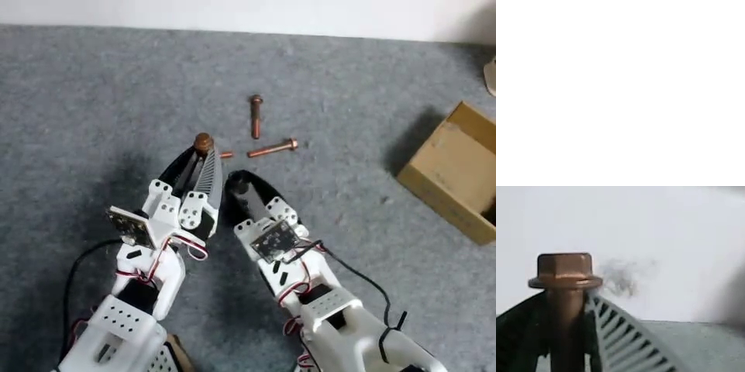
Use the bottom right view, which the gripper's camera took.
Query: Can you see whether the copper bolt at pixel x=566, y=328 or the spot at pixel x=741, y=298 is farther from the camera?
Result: the spot at pixel x=741, y=298
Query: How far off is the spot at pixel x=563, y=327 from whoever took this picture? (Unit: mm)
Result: 110 millimetres
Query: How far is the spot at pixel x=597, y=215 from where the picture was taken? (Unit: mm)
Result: 496 millimetres
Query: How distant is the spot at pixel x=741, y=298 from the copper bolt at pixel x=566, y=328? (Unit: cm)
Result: 58.2 centimetres
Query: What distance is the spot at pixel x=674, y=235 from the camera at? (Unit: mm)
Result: 557 millimetres
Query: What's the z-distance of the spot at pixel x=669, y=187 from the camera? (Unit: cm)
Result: 52.5 centimetres
